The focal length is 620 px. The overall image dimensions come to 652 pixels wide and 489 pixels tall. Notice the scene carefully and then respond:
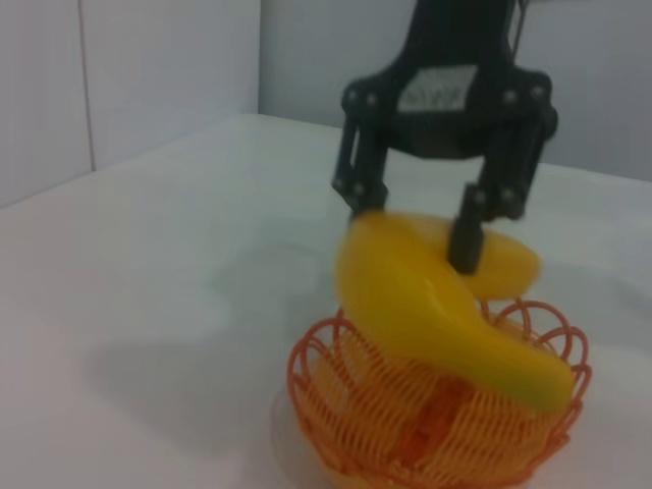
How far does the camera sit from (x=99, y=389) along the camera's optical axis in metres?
0.332

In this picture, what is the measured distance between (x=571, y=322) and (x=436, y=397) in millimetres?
164

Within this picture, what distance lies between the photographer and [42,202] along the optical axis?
1.836 ft

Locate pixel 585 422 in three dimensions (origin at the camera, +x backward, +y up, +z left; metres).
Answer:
(-0.337, -0.094, -0.143)

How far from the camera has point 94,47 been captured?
60.1 centimetres

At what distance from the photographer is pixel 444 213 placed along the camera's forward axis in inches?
24.04

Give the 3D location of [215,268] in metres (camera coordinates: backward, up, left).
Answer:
(-0.468, -0.016, 0.078)

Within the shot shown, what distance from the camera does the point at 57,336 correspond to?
37.3cm

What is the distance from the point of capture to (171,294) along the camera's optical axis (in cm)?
42.7

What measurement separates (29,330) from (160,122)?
40.3 cm

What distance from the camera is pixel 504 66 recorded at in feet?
0.924

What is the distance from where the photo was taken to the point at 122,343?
0.371 metres

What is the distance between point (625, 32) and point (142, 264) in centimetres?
67.3

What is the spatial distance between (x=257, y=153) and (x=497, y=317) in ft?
1.461

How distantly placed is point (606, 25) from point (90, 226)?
67.1 centimetres

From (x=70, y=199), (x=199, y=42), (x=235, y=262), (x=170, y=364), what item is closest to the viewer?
(x=170, y=364)

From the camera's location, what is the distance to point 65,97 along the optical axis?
1.902 ft

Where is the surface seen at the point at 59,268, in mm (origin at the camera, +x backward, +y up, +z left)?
(-451, -15, 187)

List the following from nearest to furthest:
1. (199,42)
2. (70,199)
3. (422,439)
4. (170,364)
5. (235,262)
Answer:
(422,439) → (170,364) → (235,262) → (70,199) → (199,42)

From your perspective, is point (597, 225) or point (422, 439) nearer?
point (422, 439)

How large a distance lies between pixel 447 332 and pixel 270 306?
0.206 metres

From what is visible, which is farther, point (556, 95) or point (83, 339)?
point (556, 95)

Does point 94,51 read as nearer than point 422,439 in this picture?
No
